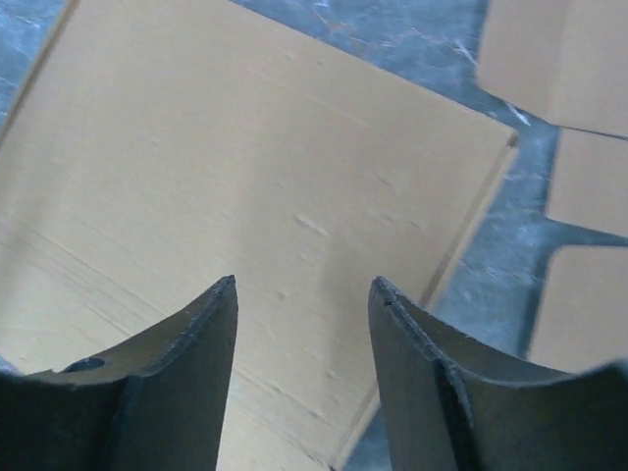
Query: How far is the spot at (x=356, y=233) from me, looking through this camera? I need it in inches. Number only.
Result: 8.1
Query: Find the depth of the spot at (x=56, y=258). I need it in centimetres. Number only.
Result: 23.0
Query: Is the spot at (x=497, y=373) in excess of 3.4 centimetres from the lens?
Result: Yes
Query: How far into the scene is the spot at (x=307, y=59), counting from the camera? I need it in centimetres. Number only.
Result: 21.8
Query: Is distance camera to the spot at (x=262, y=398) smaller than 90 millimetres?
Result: No
